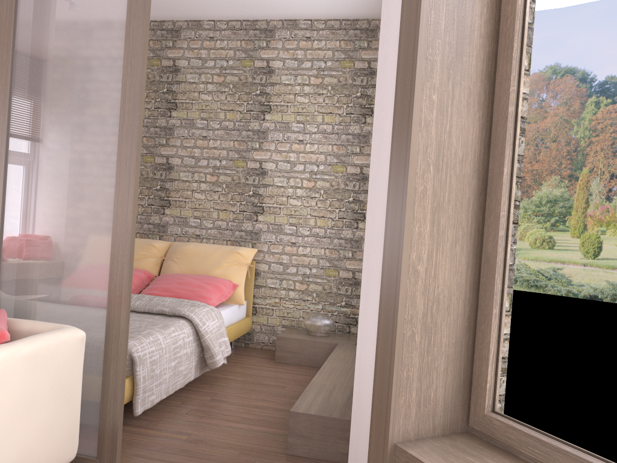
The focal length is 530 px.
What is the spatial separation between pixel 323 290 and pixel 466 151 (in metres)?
3.24

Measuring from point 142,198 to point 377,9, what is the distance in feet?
9.73

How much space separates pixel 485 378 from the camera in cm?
206

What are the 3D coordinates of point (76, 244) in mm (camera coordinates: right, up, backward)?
(-1094, -61, -2522)

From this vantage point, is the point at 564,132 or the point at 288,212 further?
the point at 288,212

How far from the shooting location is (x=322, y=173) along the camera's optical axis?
516cm

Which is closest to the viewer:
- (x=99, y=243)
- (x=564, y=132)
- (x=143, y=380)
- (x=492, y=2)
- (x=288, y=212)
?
(x=564, y=132)

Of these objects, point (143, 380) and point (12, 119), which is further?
point (143, 380)

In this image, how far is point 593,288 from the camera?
5.63 feet

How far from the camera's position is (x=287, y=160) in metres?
5.23

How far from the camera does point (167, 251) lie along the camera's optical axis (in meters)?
5.36

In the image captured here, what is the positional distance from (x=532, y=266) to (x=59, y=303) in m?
2.10

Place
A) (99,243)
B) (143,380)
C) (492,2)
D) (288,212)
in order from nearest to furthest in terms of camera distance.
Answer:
(492,2)
(99,243)
(143,380)
(288,212)

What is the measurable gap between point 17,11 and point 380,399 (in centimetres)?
246

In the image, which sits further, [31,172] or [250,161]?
[250,161]

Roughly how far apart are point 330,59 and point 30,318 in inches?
143

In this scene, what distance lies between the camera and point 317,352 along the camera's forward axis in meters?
4.72

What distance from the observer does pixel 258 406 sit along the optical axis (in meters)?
3.63

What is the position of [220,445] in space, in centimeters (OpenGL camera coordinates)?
(-49, -119, -298)

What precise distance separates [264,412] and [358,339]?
159 cm

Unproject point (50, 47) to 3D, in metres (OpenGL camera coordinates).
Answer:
(-1.23, 0.88, -2.55)

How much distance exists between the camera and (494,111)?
82.4 inches

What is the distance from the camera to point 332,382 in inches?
138
